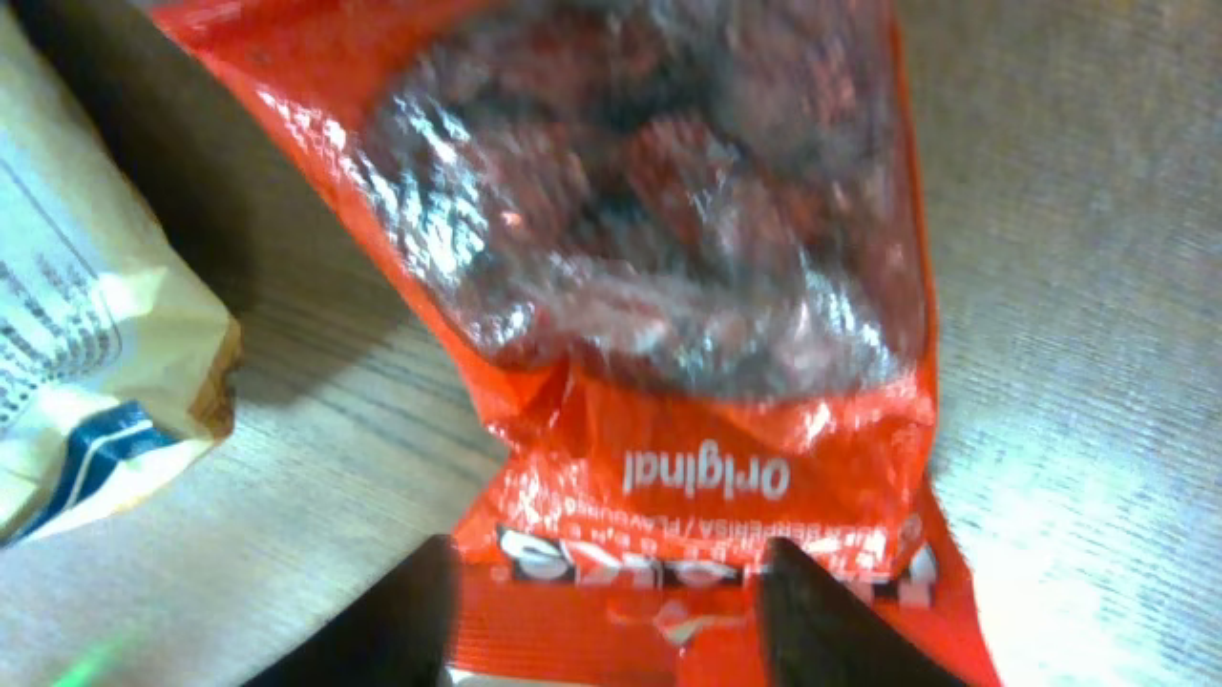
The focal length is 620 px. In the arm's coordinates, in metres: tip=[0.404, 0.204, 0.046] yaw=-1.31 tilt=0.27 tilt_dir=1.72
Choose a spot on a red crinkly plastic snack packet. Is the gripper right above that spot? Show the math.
Red crinkly plastic snack packet: at (613, 170)
Going straight down, the gripper lands at: (618, 533)
Offset right in the image ≈ -0.006 m
Offset up in the image ≈ 0.056 m
Image right, in the arm's axes = (cos(yaw), sin(yaw)) = (cos(-1.31), sin(-1.31)) = (0.258, -0.966)
Image up, in the arm's axes = (-sin(yaw), cos(yaw)) = (0.966, 0.258)
Move = offset right * image right + offset up * image up = -0.006 * (0.258, -0.966) + 0.056 * (0.966, 0.258) = (0.053, 0.020) m
Target = tip + move = (0.404, 0.204) + (0.053, 0.020) = (0.457, 0.224) m
Length of the move = sqrt(0.053^2 + 0.020^2) = 0.057 m
Lined up (within 0.02 m)? 0.057 >= 0.02, so no
